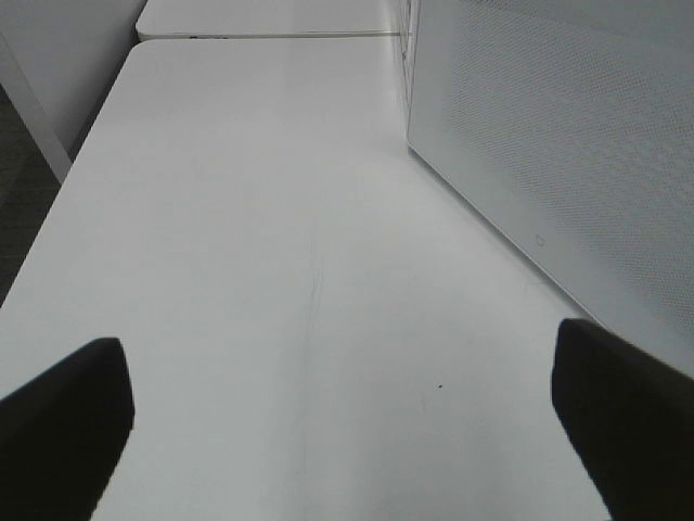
Tell me the distance from the camera to point (78, 202). Measure in millimeters. Roughly is fine. Just the number. Answer: 512
Find the real distance, not the image one, between point (442, 60) and point (99, 29). Measure in millimeters. Roughly is fine. Just the number. Answer: 441
What's the distance to point (383, 99) from the camera position? Measure in millimeters. Roughly is fine. Just the number. Answer: 608
what depth is point (194, 416) at
Measure in millimeters. Roughly is fine. Just the number. Answer: 373
